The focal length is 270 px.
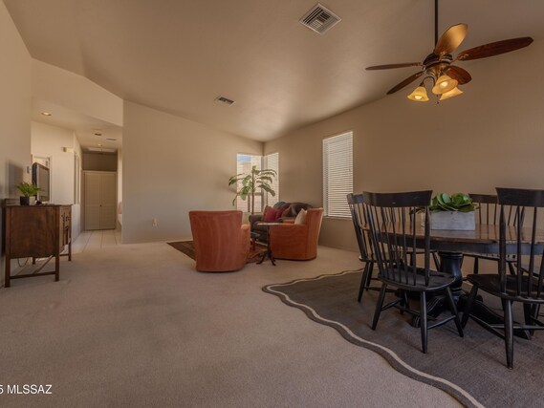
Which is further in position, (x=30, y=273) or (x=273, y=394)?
(x=30, y=273)

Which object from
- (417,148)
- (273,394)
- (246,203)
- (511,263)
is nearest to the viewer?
(273,394)

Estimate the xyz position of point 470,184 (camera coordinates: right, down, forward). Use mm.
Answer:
(2550, -243, 3442)

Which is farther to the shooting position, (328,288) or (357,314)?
(328,288)

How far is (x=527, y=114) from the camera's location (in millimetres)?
2962

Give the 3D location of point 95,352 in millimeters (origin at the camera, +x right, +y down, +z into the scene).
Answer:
(-1119, 939, 1719)

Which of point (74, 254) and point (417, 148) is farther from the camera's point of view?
point (74, 254)

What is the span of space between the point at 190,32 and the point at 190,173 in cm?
388

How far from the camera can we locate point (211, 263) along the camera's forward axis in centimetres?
362

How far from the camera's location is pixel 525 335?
187 centimetres

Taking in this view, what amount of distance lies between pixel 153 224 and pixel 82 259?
1893 mm

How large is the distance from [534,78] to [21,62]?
6.30 metres

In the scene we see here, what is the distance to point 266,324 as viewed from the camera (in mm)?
2103

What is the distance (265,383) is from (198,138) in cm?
634

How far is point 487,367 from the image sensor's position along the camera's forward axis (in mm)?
1540

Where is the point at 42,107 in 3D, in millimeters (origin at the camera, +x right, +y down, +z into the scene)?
(-4033, -1694, 4787)

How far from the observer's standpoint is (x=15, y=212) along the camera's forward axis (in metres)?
3.05

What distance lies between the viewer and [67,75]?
4839mm

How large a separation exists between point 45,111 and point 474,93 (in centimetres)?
688

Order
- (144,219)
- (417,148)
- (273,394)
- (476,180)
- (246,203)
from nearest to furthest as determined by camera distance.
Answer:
(273,394), (476,180), (417,148), (144,219), (246,203)

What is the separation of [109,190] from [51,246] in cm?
693

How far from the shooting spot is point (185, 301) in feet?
8.54

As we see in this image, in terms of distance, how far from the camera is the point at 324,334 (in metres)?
1.93
